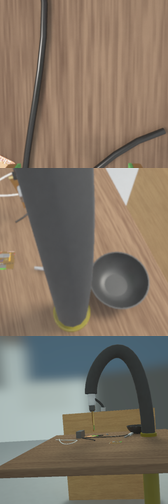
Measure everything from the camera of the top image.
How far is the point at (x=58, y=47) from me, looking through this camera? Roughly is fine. 6 in
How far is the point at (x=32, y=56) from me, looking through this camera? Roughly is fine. 6 in
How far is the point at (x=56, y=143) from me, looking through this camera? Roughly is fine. 6 in
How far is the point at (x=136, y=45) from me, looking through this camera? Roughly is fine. 6 in
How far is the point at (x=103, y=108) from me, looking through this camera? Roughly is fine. 6 in
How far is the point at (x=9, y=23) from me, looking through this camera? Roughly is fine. 6 in
